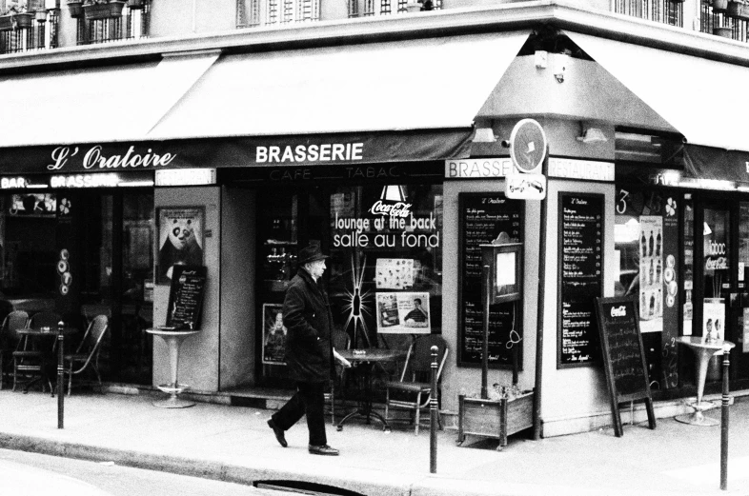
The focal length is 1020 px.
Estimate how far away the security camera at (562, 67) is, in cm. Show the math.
Endpoints: (562, 54), (559, 83)
Actual size ≈ 31.6 cm
Apparent size = sqrt((562 - 559)^2 + (83 - 54)^2) = 29 px
Distance = focal length * actual size / apparent size = 1020 * 31.6 / 29 = 1111.4 cm
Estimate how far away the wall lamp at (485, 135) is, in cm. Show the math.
Endpoints: (472, 140), (496, 140)
Actual size ≈ 26.3 cm
Apparent size = 496 - 472 = 24 px
Distance = focal length * actual size / apparent size = 1020 * 26.3 / 24 = 1117.8 cm
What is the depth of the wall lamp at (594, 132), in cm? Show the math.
Endpoints: (576, 138), (607, 138)
Actual size ≈ 34.0 cm
Apparent size = 607 - 576 = 31 px
Distance = focal length * actual size / apparent size = 1020 * 34.0 / 31 = 1118.7 cm
